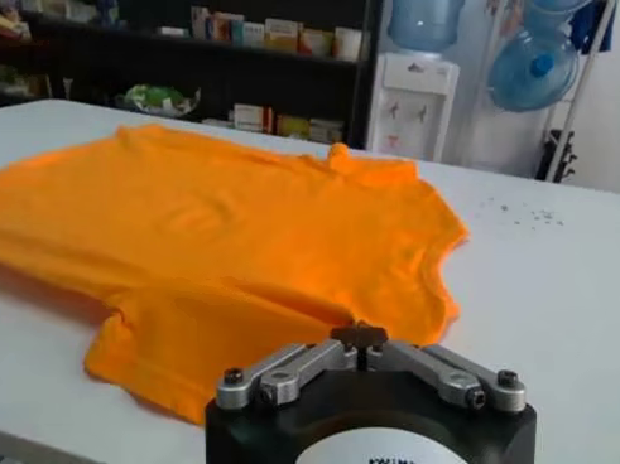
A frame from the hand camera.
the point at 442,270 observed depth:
15.7 in
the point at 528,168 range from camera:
72.1 in
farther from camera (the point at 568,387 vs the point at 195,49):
the point at 195,49
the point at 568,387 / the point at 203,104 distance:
82.5 in
